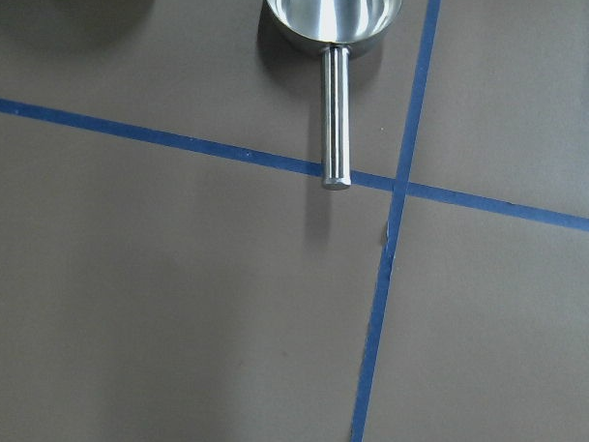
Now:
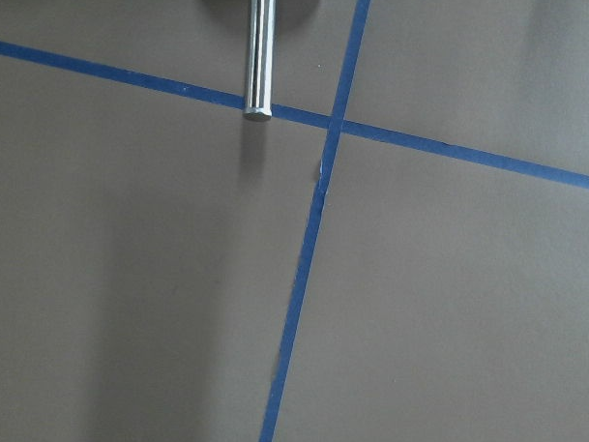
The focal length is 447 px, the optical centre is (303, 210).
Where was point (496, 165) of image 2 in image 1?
[562, 224]
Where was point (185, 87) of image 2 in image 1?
[248, 153]
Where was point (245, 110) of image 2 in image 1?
[324, 181]
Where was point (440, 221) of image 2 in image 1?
[510, 282]
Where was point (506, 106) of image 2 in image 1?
[567, 165]
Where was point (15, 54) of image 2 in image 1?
[73, 123]
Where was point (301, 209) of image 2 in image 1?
[369, 274]
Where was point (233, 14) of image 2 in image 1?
[295, 80]
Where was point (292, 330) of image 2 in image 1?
[364, 403]
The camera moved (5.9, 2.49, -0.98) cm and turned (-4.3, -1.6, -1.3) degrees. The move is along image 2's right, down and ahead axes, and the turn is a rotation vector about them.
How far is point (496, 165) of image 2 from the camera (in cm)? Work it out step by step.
In image 1: (562, 224)
Lens distortion: small
With the camera's turn undone = (562, 224) rotated by (4.3, 1.6, 1.3) degrees = (579, 197)
Shift in x = 579 - 496 = 83 px
Pixels from centre = 579 - 303 = 276 px
Depth = (focal length × move right - pixels from centre × move ahead) / shift = (447 × 5.9 - 276 × (-0.98)) / 83 = (2637.3 - (-270.48)) / 83 = 2907.78 / 83 = 35.0 cm
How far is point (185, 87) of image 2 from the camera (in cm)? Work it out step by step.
In image 1: (248, 153)
Lens distortion: small
With the camera's turn undone = (248, 153) rotated by (4.3, 1.6, 1.3) degrees = (262, 118)
Shift in x = 262 - 185 = 77 px
Pixels from centre = 262 - 303 = -41 px
Depth = (focal length × move right - pixels from centre × move ahead) / shift = (447 × 5.9 - (-41) × (-0.98)) / 77 = (2637.3 - 40.18) / 77 = 2597.12 / 77 = 33.7 cm
